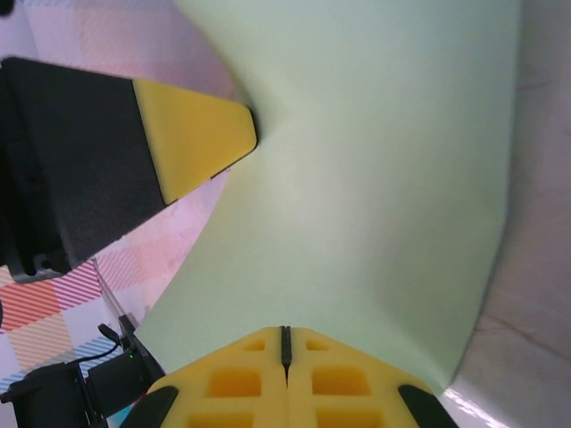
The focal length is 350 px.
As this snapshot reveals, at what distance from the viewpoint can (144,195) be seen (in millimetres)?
98

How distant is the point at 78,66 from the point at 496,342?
38.5 cm

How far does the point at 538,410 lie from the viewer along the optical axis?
7.1cm

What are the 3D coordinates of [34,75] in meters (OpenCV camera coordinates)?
(-0.063, -0.036, 0.089)

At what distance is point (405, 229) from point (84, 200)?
0.280 feet

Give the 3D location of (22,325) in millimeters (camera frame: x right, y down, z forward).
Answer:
(-466, 200, 626)

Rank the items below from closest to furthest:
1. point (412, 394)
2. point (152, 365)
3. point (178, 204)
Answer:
point (412, 394)
point (178, 204)
point (152, 365)

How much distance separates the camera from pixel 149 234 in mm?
280

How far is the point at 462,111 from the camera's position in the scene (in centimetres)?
6.7

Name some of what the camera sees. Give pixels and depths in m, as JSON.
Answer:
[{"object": "sheet", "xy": [357, 178], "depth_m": 0.093}]

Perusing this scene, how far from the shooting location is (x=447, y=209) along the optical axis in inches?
2.96

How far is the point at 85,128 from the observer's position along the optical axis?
93 millimetres

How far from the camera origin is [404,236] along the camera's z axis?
0.280 ft

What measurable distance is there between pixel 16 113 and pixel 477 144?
0.366ft

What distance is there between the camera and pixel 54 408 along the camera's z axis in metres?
0.366

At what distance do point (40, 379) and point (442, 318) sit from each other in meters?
0.446

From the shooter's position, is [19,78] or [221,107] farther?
[221,107]

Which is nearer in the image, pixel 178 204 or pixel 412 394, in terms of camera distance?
pixel 412 394
